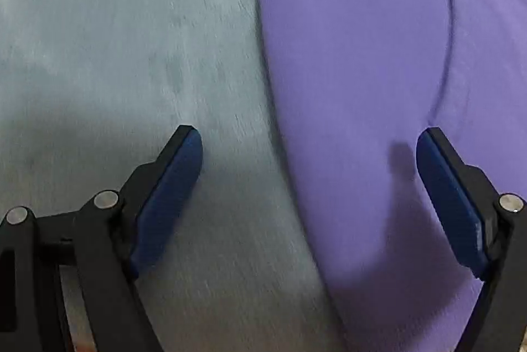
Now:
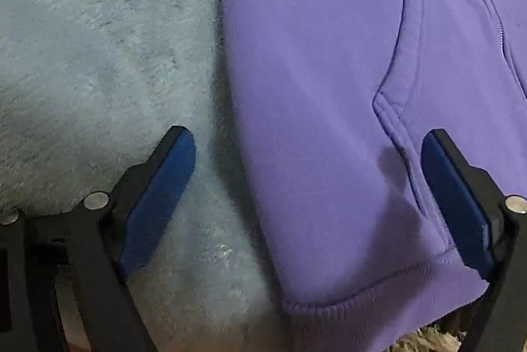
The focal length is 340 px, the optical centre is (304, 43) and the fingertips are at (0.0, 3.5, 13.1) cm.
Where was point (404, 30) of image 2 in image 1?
[453, 50]
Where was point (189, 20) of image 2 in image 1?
[238, 86]
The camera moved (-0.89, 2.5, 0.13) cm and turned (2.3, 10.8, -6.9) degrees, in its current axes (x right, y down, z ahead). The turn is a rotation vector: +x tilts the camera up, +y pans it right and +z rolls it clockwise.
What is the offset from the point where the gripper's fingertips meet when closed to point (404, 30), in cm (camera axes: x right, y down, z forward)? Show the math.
Same point in image 1: (453, 50)
Lens distortion: small
Corrected for the turn = (453, 50) rotated by (-2.3, -10.8, 6.9) degrees = (379, 76)
Parallax in y = 76 - 30 = 46 px
Pixels from centre = 76 - 43 = 33 px
Depth = (focal length * move down - pixels from centre * move ahead) / parallax = (340 * 2.5 - 33 * 0.13) / 46 = (850 - 4.29) / 46 = 845.71 / 46 = 18.4 cm
Right of the camera: about 5.6 cm
Down from the camera: about -0.7 cm
Offset = (right, down, depth) - fingertips = (5.6, -0.7, 18.4) - (0.0, 3.5, 13.1) = (5.6, -4.2, 5.3) cm
Is that point where the fingertips would close? no
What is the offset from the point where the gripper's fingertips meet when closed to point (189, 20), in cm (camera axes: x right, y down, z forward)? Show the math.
Same point in image 1: (238, 86)
Lens distortion: small
Corrected for the turn = (238, 86) rotated by (-2.3, -10.8, 6.9) degrees = (162, 90)
Parallax in y = 90 - 20 = 70 px
Pixels from centre = 90 - 43 = 47 px
Depth = (focal length * move down - pixels from centre * move ahead) / parallax = (340 * 2.5 - 47 * 0.13) / 70 = (850 - 6.11) / 70 = 843.89 / 70 = 12.1 cm
Right of the camera: about -4.3 cm
Down from the camera: about -0.9 cm
Offset = (right, down, depth) - fingertips = (-4.3, -0.9, 12.1) - (0.0, 3.5, 13.1) = (-4.3, -4.4, -1.0) cm
Is that point where the fingertips would close? no
